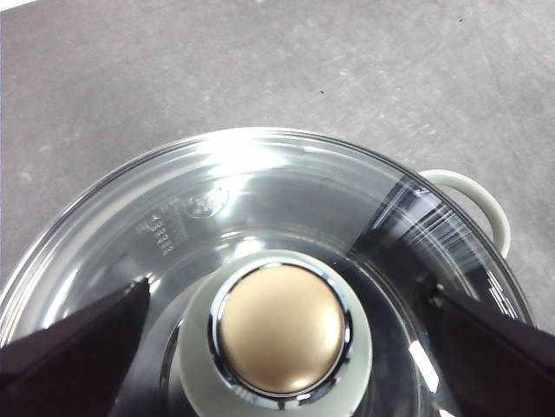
To get my fingers lined up with the knob at (280, 330), which way and how far do I move sideways in millimetres?
=> left: 1 mm
